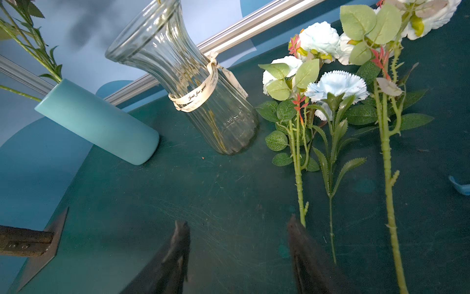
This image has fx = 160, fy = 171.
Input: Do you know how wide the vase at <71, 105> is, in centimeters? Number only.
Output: 8.7
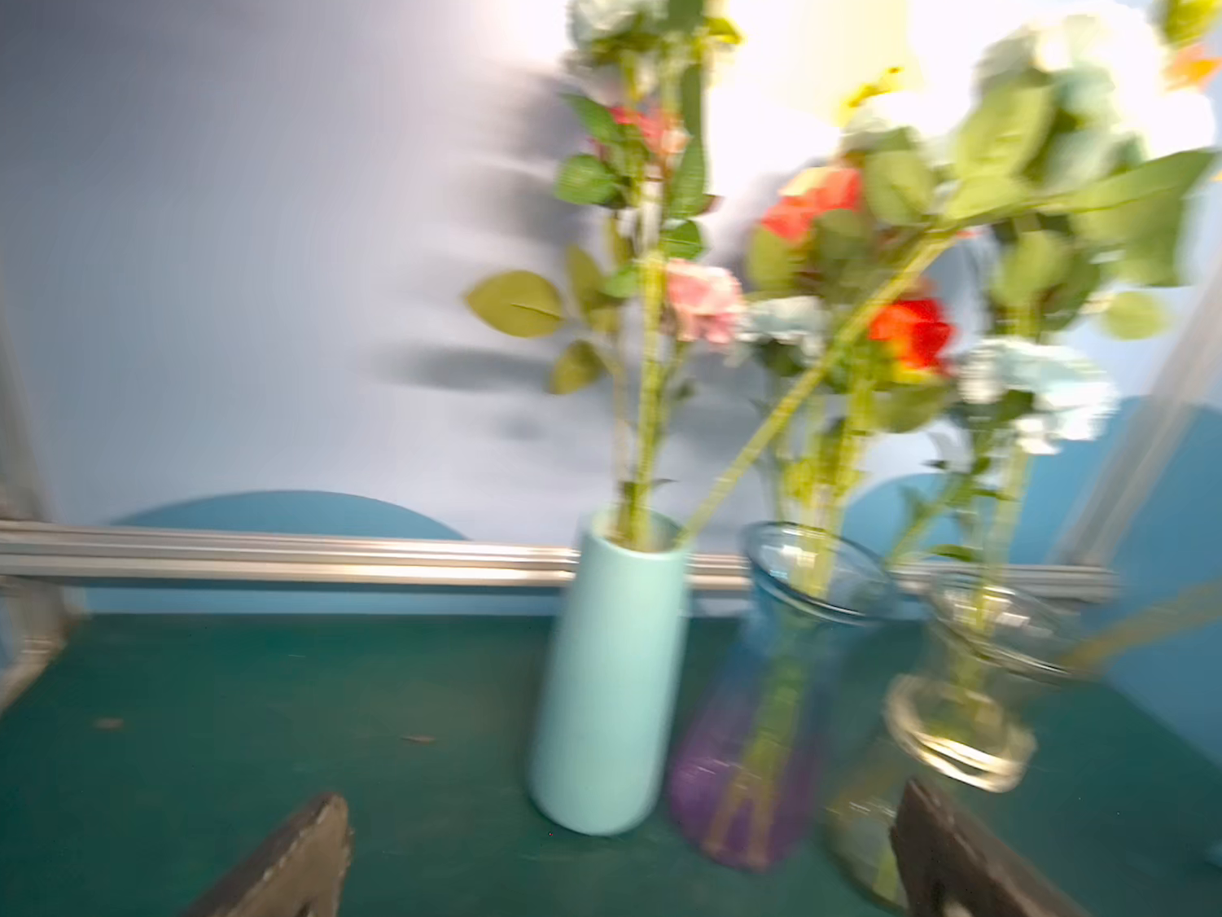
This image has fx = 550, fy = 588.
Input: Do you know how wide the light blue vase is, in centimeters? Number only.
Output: 8.7
